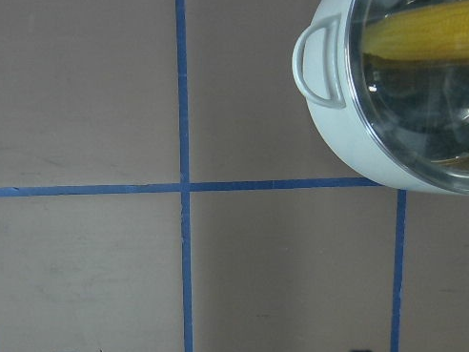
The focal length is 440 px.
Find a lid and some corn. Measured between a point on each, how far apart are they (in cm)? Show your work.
Lid: at (412, 30), depth ≈ 38.0 cm
Corn: at (435, 32), depth ≈ 37.9 cm
Gap in the image plane ≈ 1.9 cm
Depth gap = 38.0 - 37.9 = 0.1 cm
Total distance = √(gap in the image plane² + depth gap²) = √(1.9² + 0.1²) = 1.9 cm
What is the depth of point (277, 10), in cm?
46.4
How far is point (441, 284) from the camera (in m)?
0.500
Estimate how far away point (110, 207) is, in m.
0.496
